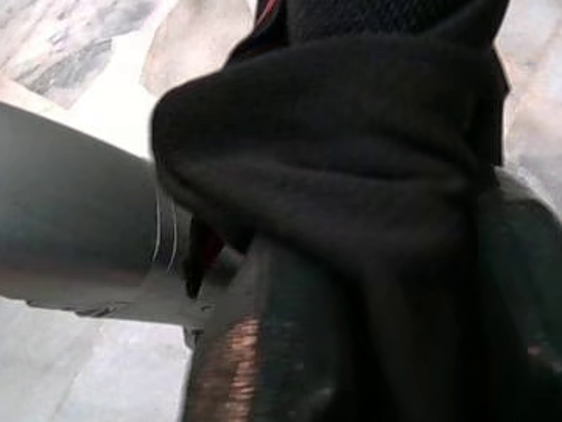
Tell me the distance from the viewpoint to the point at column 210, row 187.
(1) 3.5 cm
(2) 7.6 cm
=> (2)
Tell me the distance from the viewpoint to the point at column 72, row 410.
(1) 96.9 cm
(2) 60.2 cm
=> (1)
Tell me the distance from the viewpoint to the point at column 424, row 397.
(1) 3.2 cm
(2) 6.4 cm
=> (2)
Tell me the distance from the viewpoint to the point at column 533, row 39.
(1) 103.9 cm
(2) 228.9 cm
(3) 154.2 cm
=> (1)
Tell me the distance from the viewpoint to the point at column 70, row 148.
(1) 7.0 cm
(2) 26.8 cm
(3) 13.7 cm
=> (2)
